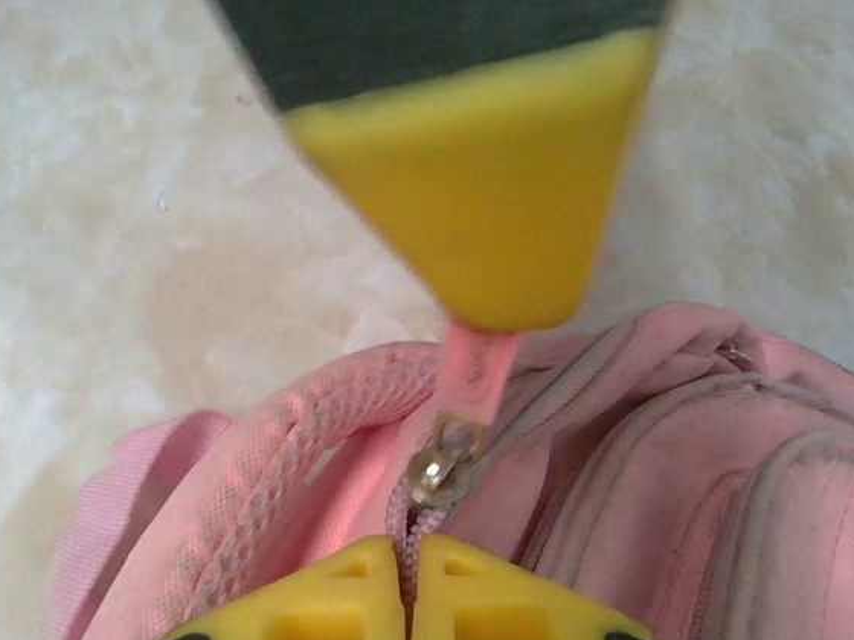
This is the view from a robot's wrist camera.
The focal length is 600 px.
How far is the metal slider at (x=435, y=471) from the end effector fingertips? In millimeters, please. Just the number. 17
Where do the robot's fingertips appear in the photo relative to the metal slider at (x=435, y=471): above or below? below
